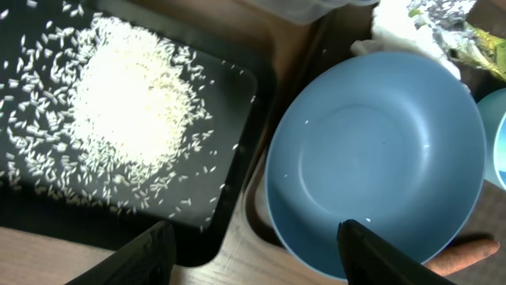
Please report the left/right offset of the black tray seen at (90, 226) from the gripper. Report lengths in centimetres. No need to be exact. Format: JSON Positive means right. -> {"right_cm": -14}
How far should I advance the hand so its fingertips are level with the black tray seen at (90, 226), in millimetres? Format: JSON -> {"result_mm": 99}
